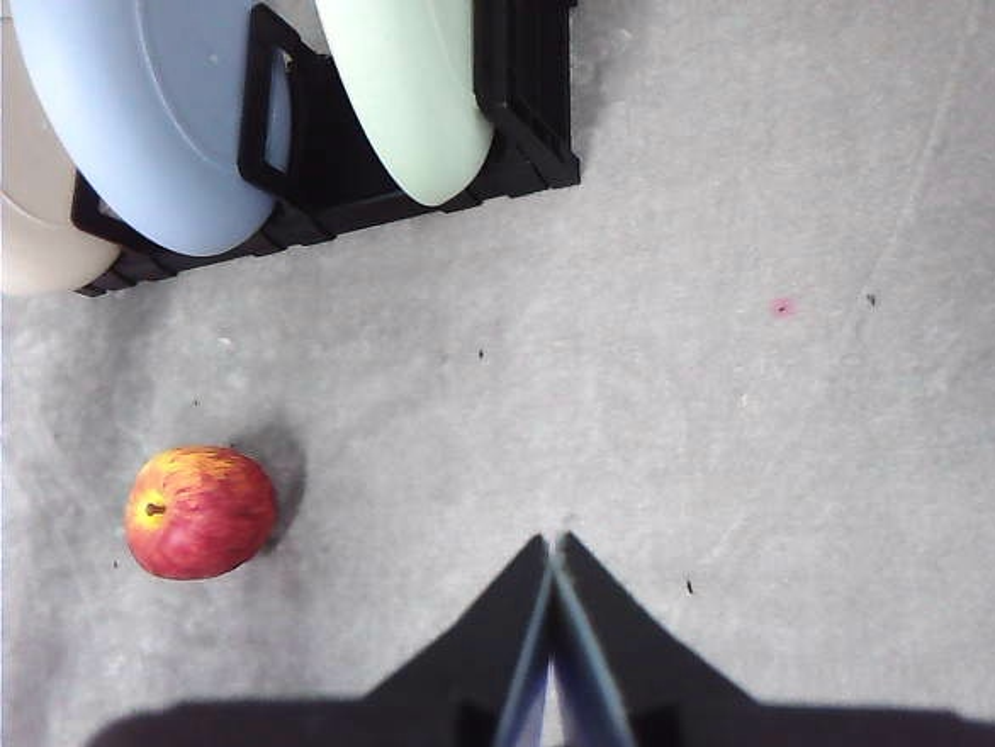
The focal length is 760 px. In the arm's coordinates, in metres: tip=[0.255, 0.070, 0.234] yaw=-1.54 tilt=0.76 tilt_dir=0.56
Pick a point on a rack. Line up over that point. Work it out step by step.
Rack: pixel (525, 104)
Where the gripper would land: (774, 594)
Error right in the image ≈ -0.087 m
Error up in the image ≈ 0.217 m
Image right, in the arm's axes = (cos(yaw), sin(yaw)) = (cos(-1.54), sin(-1.54)) = (0.031, -1.000)
Image up, in the arm's axes = (-sin(yaw), cos(yaw)) = (1.000, 0.031)
Move = error right * image right + error up * image up = -0.087 * (0.031, -1.000) + 0.217 * (1.000, 0.031) = (0.214, 0.094) m
Target = tip + move = (0.255, 0.070) + (0.214, 0.094) = (0.469, 0.164) m
Length of the move = sqrt(0.214^2 + 0.094^2) = 0.234 m
Lined up before moving (within 0.02 m)? 0.234 >= 0.02, so no
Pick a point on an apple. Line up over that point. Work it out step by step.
Apple: pixel (202, 511)
Where the gripper would land: (774, 594)
Error right in the image ≈ -0.284 m
Error up in the image ≈ 0.040 m
Image right, in the arm's axes = (cos(yaw), sin(yaw)) = (cos(-1.54), sin(-1.54)) = (0.031, -1.000)
Image up, in the arm's axes = (-sin(yaw), cos(yaw)) = (1.000, 0.031)
Move = error right * image right + error up * image up = -0.284 * (0.031, -1.000) + 0.040 * (1.000, 0.031) = (0.031, 0.285) m
Target = tip + move = (0.255, 0.070) + (0.031, 0.285) = (0.286, 0.355) m
Length of the move = sqrt(0.031^2 + 0.285^2) = 0.287 m
Lined up before moving (within 0.02 m)? 0.287 >= 0.02, so no
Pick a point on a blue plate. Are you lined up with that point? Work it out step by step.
Blue plate: pixel (145, 121)
Where the gripper would land: (774, 594)
Error right in the image ≈ -0.242 m
Error up in the image ≈ 0.203 m
Image right, in the arm's axes = (cos(yaw), sin(yaw)) = (cos(-1.54), sin(-1.54)) = (0.031, -1.000)
Image up, in the arm's axes = (-sin(yaw), cos(yaw)) = (1.000, 0.031)
Move = error right * image right + error up * image up = -0.242 * (0.031, -1.000) + 0.203 * (1.000, 0.031) = (0.195, 0.248) m
Target = tip + move = (0.255, 0.070) + (0.195, 0.248) = (0.450, 0.318) m
Length of the move = sqrt(0.195^2 + 0.248^2) = 0.315 m
Lined up (within 0.02 m)? 0.315 >= 0.02, so no
